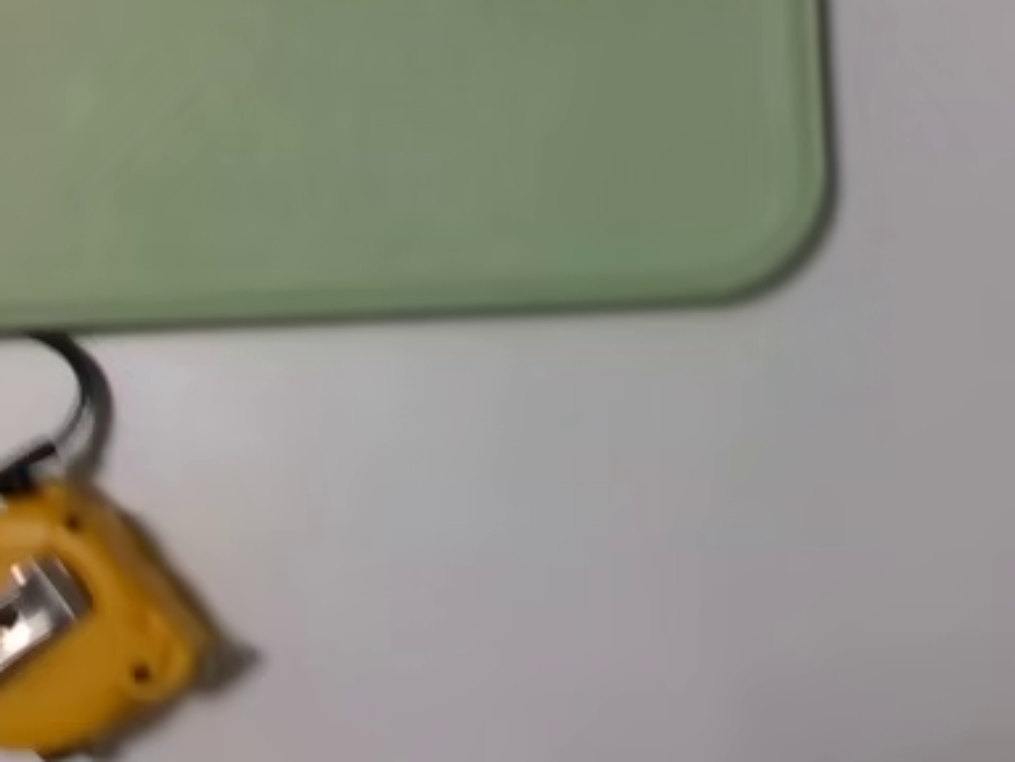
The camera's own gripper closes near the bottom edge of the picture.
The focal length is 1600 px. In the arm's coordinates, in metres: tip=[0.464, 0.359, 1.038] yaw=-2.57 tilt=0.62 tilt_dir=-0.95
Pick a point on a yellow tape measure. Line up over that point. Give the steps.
Yellow tape measure: at (48, 625)
Going straight down, the gripper lands at: (620, 715)
Error right in the picture ~ -0.137 m
Error up in the picture ~ 0.023 m
Picture right, in the arm's axes = (cos(yaw), sin(yaw)) = (cos(-2.57), sin(-2.57)) = (-0.841, -0.541)
Picture up, in the arm's axes = (-sin(yaw), cos(yaw)) = (0.541, -0.841)
Move = error right * picture right + error up * picture up = -0.137 * (-0.841, -0.541) + 0.023 * (0.541, -0.841) = (0.128, 0.055) m
Target = tip + move = (0.464, 0.359) + (0.128, 0.055) = (0.592, 0.414) m
Distance to move = sqrt(0.128**2 + 0.055**2) = 0.139 m
Already lined up (within 0.02 m)? 0.139 >= 0.02, so no
